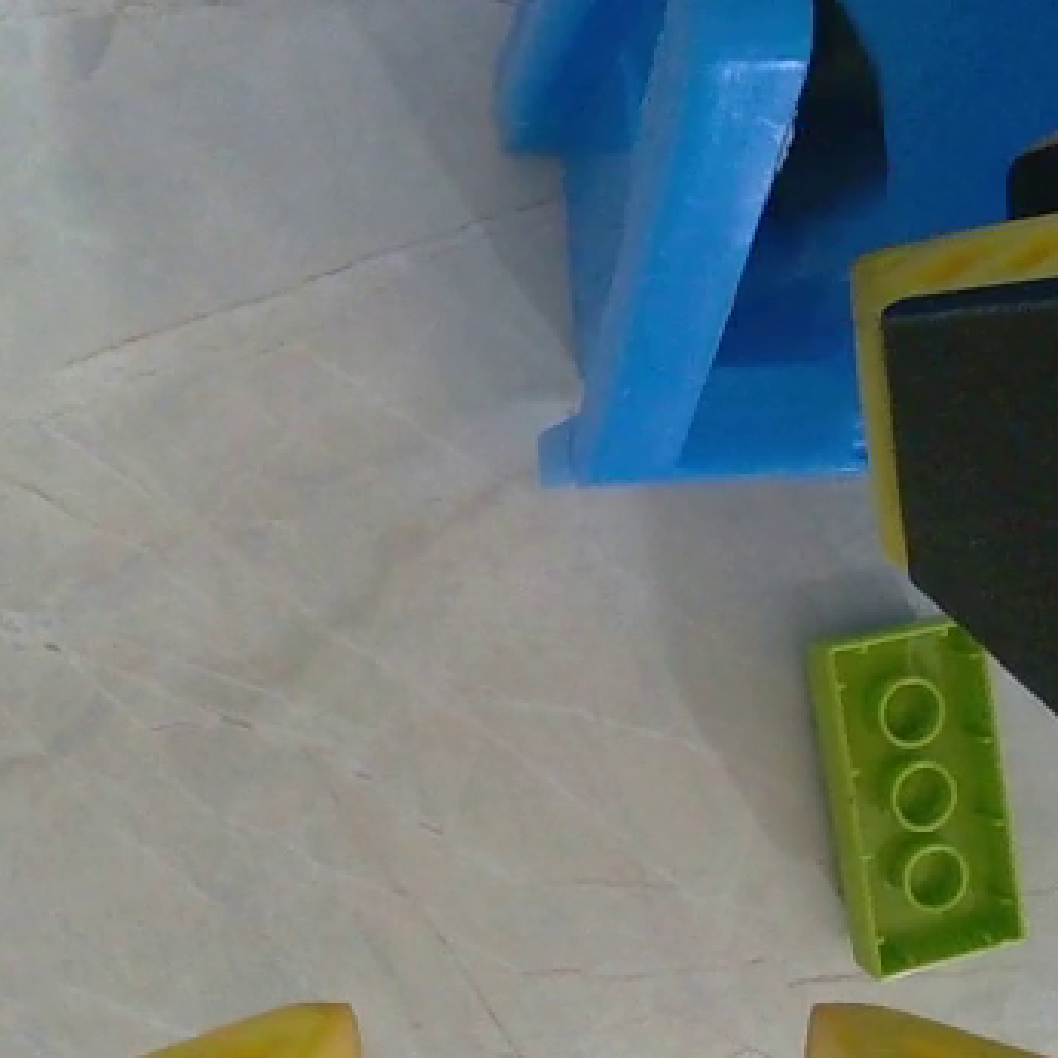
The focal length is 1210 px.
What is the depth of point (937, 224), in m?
0.226
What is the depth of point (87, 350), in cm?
19.8
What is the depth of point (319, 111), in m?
0.203
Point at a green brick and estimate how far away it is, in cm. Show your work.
Location: (906, 717)
Edge pixels: (892, 632), (941, 959)
Apparent span = √((941 - 892)² + (959 - 632)²) = 331 px
Real span ≈ 6.2 cm
Distance = focal length · real span / apparent span = 1210 · 6.2 / 331 = 22.7 cm
